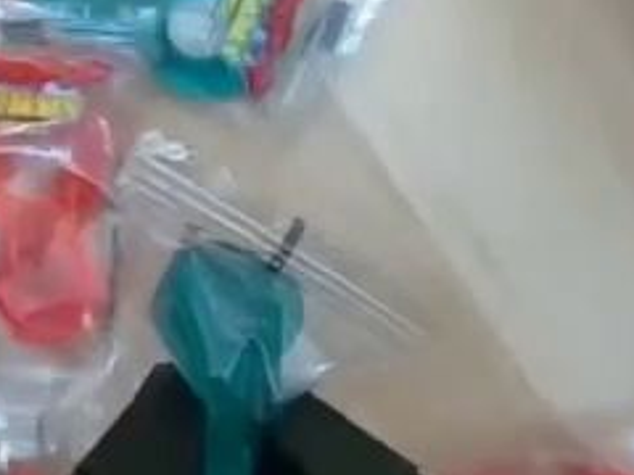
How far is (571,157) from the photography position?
0.531ft

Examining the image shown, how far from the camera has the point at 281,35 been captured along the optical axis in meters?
0.15

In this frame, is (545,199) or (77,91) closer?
(77,91)

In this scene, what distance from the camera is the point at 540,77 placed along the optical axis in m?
0.16

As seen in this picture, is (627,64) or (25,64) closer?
(25,64)

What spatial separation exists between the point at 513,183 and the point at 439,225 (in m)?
0.01

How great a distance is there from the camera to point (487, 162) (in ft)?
0.52

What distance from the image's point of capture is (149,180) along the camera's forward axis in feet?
0.48

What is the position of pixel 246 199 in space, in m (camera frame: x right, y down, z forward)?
(-0.013, -0.007, 0.151)

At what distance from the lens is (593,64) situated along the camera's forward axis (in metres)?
0.16

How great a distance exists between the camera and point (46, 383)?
141 mm

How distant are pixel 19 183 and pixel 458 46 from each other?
80mm

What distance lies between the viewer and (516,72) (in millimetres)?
160

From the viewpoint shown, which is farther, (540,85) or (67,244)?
(540,85)

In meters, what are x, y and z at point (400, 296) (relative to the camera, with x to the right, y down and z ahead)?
(0.014, 0.011, 0.157)

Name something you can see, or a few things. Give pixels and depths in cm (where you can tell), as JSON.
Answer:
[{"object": "teal sweet", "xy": [231, 325]}, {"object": "small sweets", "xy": [56, 199], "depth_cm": 13.9}]

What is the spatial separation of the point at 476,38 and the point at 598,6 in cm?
2.2
